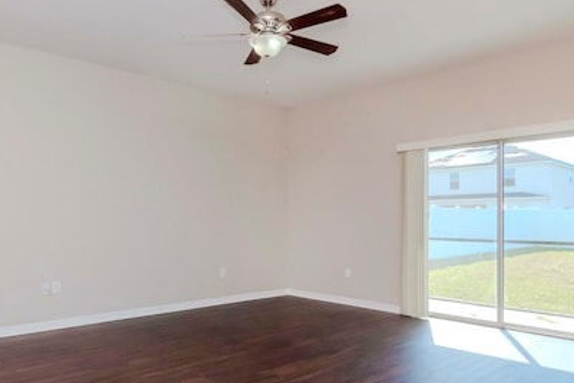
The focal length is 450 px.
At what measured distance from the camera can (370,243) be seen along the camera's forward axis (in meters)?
6.27

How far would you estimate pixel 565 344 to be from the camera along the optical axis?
15.3 feet

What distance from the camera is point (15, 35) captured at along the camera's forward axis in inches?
160

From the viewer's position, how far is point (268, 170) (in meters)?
7.03

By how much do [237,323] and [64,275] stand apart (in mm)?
1984

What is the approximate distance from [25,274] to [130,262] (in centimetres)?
122

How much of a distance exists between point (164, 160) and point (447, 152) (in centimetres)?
346

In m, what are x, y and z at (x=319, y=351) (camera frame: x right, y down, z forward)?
(0.27, 1.44, 4.10)

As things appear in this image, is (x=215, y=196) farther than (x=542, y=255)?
Yes

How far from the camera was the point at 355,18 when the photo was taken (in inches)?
162

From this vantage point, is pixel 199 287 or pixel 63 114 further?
pixel 199 287

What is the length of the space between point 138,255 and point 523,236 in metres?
4.30

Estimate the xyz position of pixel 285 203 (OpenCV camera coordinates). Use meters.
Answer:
(-0.06, 0.21, 7.25)

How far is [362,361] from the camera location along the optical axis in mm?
3850

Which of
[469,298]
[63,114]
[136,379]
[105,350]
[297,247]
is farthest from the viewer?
[297,247]

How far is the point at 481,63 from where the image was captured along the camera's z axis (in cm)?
548

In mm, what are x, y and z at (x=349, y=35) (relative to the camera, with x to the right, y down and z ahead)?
(551, -1446, 4474)

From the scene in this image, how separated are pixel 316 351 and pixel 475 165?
3.01 meters

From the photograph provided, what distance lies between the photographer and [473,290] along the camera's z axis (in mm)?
5657

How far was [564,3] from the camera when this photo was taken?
4.11 meters

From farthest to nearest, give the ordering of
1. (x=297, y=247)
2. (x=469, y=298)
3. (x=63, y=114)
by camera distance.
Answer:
(x=297, y=247)
(x=469, y=298)
(x=63, y=114)

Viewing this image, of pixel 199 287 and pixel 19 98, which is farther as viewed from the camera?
pixel 199 287

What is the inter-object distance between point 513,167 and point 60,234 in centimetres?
497
